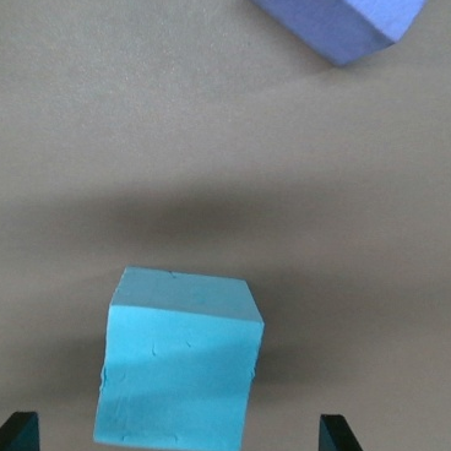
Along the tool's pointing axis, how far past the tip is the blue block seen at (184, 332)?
0.9 in forward.
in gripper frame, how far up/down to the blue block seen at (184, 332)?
1.1 in up.
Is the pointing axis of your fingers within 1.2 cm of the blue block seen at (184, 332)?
No
